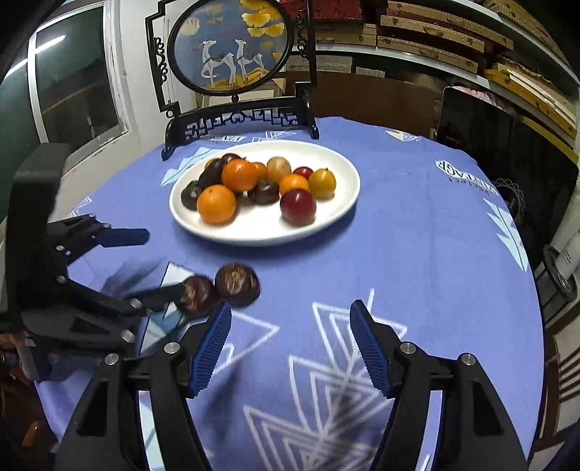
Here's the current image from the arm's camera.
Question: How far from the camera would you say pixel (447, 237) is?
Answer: 22.9 centimeters

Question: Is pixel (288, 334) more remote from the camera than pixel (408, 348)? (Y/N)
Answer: Y

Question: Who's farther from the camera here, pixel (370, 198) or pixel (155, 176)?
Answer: pixel (155, 176)

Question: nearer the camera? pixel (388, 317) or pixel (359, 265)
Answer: pixel (388, 317)

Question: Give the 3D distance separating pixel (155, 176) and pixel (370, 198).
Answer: 41.6 centimeters

